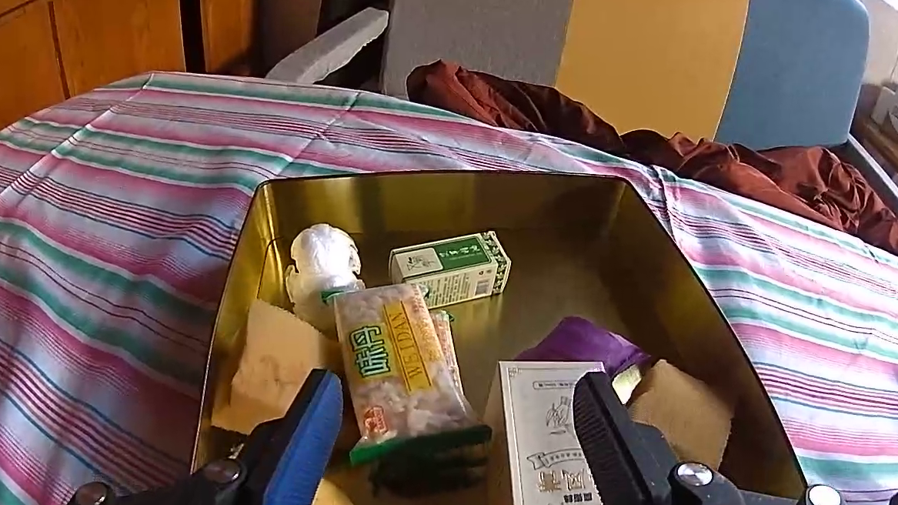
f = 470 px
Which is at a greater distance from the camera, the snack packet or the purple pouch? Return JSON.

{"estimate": "purple pouch"}

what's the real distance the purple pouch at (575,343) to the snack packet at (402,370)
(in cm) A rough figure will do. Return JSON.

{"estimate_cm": 10}

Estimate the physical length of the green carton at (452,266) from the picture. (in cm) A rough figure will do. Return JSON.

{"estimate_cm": 7}

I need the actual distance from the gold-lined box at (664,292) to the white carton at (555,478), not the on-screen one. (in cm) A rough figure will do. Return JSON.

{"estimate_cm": 18}

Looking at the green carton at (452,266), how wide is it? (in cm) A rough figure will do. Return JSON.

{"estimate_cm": 4}

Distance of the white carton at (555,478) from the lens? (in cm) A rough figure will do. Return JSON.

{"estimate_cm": 16}

